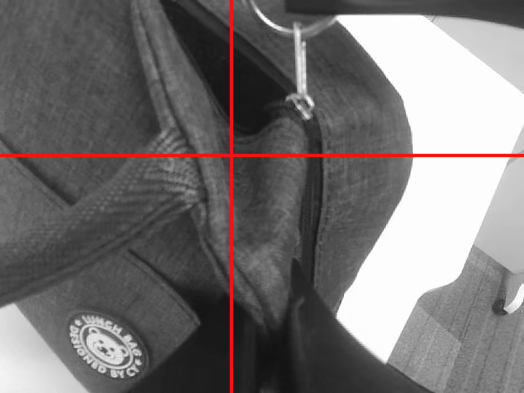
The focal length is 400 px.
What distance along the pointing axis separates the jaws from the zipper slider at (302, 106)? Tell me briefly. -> 0.7 inches.
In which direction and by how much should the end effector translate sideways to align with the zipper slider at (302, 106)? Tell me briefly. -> Something like 0.3 inches to the right.
